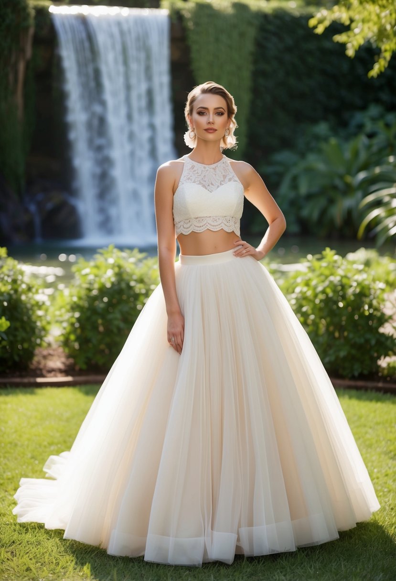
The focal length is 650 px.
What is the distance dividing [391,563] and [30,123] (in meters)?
15.9

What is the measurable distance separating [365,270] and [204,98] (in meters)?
3.17

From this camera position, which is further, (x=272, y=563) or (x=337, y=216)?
(x=337, y=216)

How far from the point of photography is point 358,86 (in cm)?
2056

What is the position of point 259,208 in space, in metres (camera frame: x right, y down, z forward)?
(0.31, -0.42, 3.35)

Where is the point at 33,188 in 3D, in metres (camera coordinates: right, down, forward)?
(-4.39, -2.72, 17.44)

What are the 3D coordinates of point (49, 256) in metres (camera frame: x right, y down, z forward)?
(-2.99, -0.69, 13.21)

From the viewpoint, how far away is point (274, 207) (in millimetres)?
3232

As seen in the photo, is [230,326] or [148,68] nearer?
[230,326]

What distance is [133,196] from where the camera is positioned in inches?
690

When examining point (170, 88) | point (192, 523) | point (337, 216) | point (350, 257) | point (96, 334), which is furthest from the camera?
point (170, 88)

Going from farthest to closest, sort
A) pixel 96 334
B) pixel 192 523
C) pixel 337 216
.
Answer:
pixel 337 216, pixel 96 334, pixel 192 523

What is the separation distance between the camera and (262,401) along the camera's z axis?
2730mm

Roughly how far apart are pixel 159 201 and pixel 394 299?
16.2 ft

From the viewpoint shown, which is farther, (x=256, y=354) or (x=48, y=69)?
(x=48, y=69)

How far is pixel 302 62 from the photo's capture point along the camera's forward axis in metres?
20.0

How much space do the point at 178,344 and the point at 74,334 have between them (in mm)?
2886

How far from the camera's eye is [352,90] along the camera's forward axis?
20.5 meters

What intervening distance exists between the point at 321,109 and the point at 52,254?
1111cm

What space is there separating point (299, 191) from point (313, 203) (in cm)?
46

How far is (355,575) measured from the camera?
101 inches

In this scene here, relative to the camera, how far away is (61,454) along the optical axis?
12.1ft

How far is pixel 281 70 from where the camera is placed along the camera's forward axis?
19.7 meters
